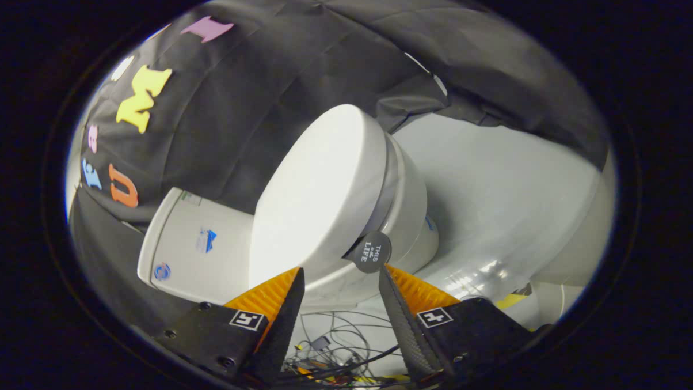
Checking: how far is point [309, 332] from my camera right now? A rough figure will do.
62 centimetres
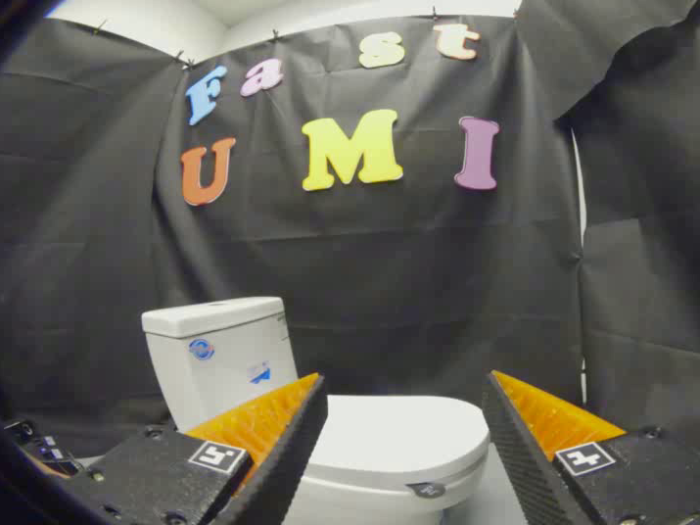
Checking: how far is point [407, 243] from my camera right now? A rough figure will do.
114 centimetres
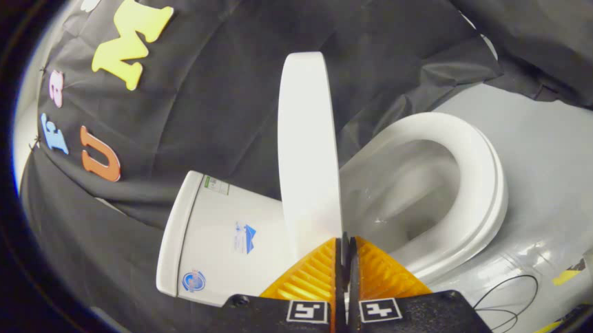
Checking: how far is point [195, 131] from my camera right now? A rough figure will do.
92 centimetres
